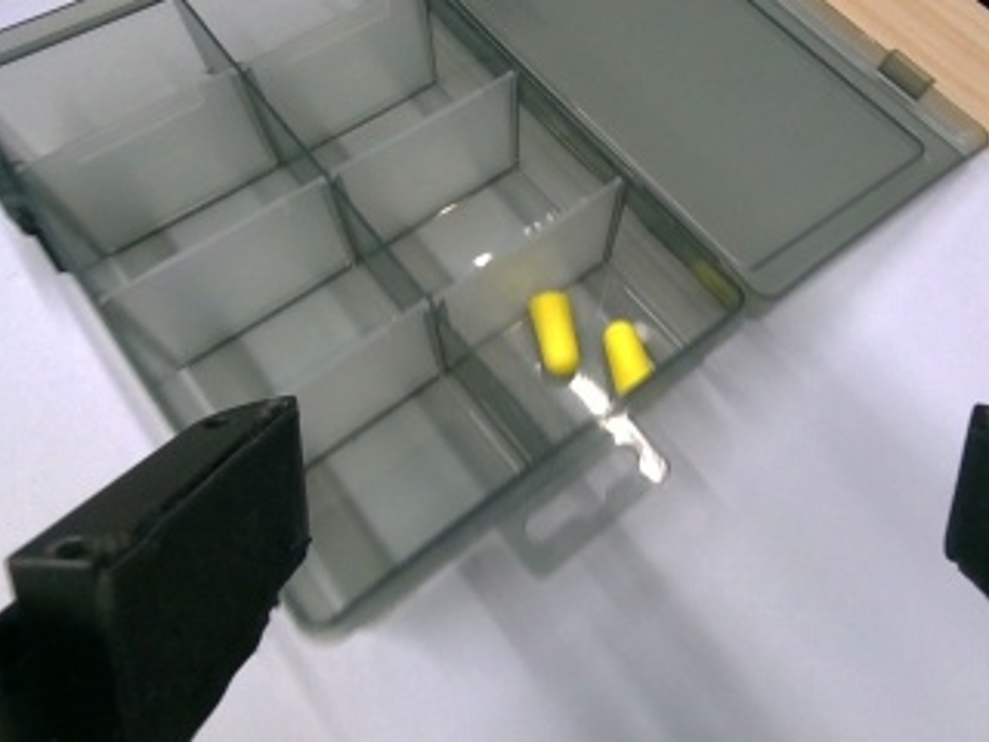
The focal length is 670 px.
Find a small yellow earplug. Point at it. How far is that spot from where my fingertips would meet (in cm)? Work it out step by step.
Where the fingertips would meet: pixel (611, 410), depth ≈ 11.2 cm
Small yellow earplug: pixel (548, 307), depth ≈ 19.8 cm
Ahead = object depth - fingertip depth = 19.8 - 11.2 = 8.6 cm
Right of the fingertips ≈ -1.2 cm
Down from the fingertips ≈ -2.5 cm
Distance = √(ahead² + right² + down²) = √(8.6² + (-1.2)² + (-2.5)²) = 9.0 cm
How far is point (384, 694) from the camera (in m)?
0.170
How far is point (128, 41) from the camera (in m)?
0.207
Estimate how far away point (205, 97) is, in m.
0.192
